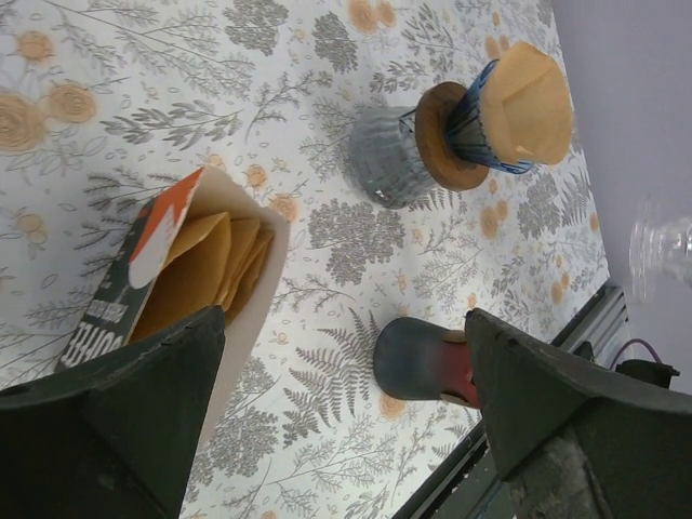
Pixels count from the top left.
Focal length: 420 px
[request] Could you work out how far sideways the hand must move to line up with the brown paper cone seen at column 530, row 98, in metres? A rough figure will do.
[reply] right 0.16
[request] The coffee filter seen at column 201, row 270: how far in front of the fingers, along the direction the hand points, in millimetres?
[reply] 72
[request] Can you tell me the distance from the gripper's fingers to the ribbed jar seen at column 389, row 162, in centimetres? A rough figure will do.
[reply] 27
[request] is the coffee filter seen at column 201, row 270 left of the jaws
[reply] Yes
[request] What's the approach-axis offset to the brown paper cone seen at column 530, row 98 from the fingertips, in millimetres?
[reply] 264
